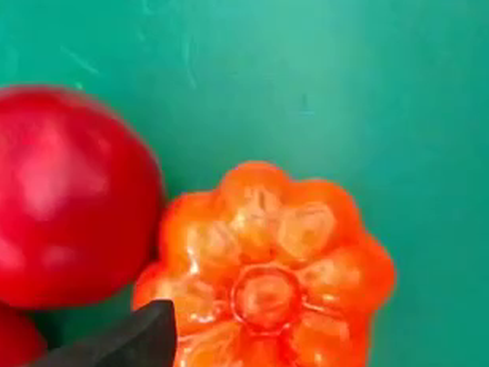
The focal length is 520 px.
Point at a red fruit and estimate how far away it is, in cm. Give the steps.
Location: (37, 197)
Opposite edges: (17, 305), (57, 88)
Size in pixels = sqrt((57 - 17)^2 + (305 - 88)^2) = 221 px
Actual size ≈ 6.3 cm
Distance = focal length * actual size / size in pixels = 520 * 6.3 / 221 = 14.8 cm
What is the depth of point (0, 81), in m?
0.185
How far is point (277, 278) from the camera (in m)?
0.153
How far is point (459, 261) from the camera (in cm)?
21.0
